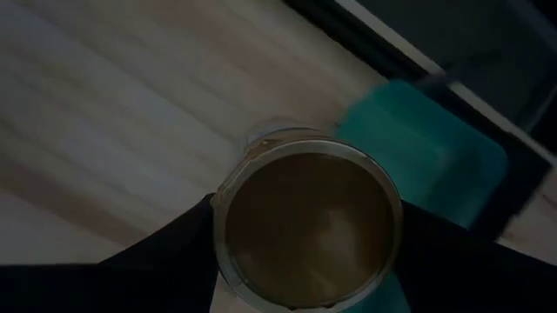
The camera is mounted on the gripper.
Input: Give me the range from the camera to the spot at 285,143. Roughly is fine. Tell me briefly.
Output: Relative to the camera, the spot at 285,143 sits at a depth of 8 cm.
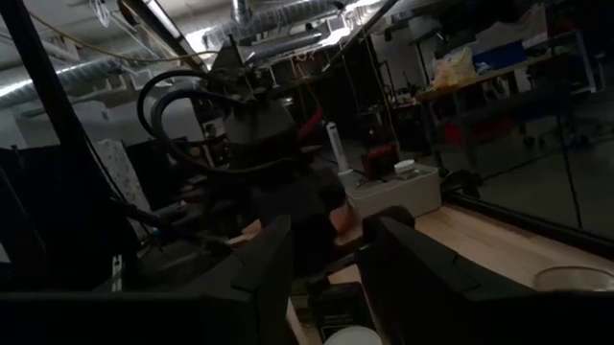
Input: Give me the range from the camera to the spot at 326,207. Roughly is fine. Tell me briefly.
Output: Relative to the camera, the spot at 326,207 sits at a depth of 24 cm.
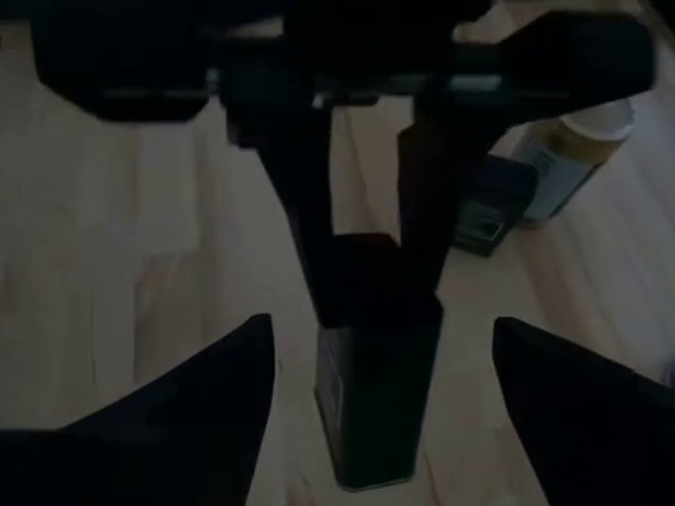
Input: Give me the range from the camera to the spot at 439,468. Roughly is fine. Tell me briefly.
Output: Relative to the camera, the spot at 439,468 sits at a depth of 29 cm.
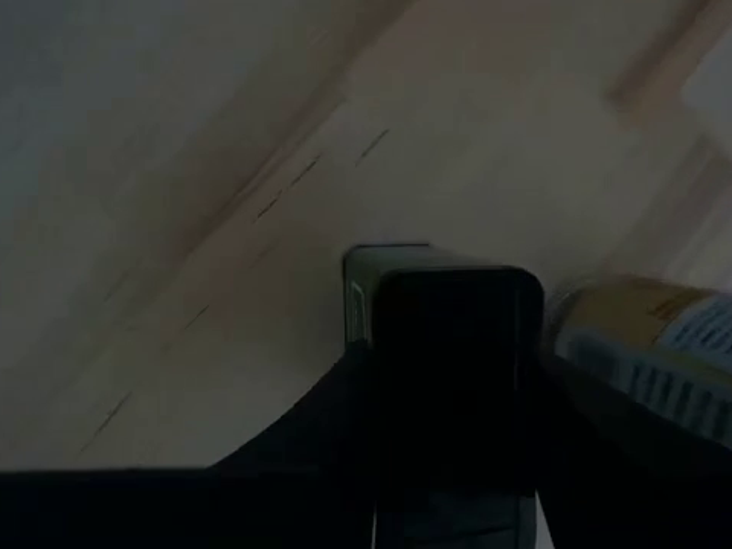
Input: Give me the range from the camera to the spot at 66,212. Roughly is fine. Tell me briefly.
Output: Relative to the camera, the spot at 66,212 sits at a depth of 15 cm.
